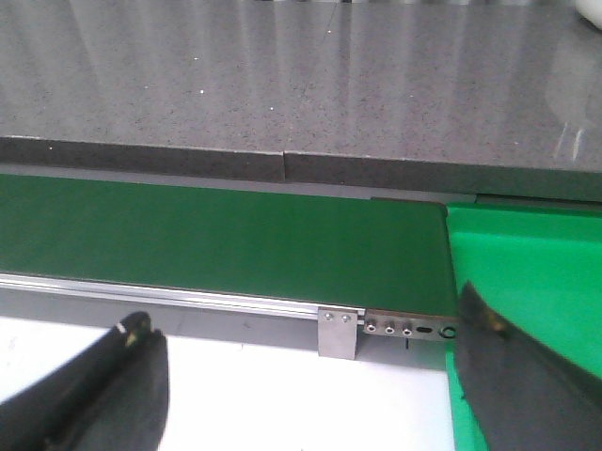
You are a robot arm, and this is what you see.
The camera is separated from the point at (170, 428) by 38 centimeters.
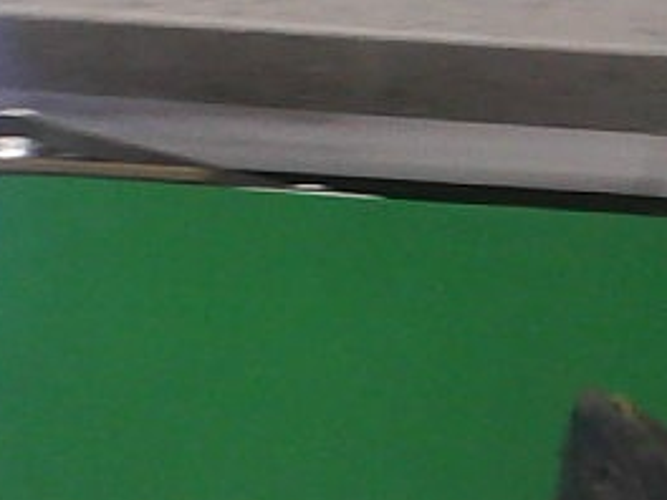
The camera is separated from the point at (483, 208) by 39 centimeters.
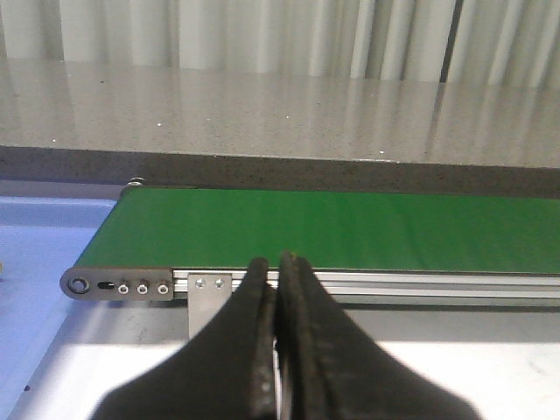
The camera is separated from the belt seen at (350, 229) by 40 centimeters.
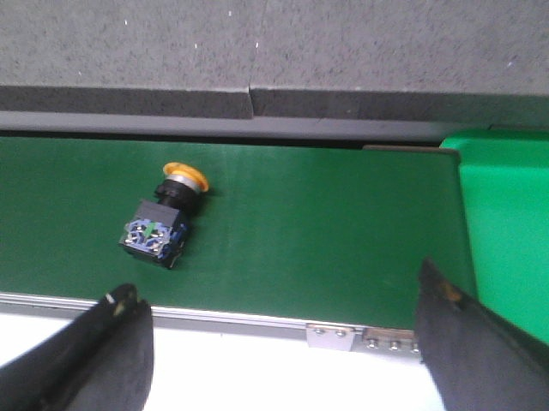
The camera is separated from the green belt seen at (300, 232) by 32 centimeters.
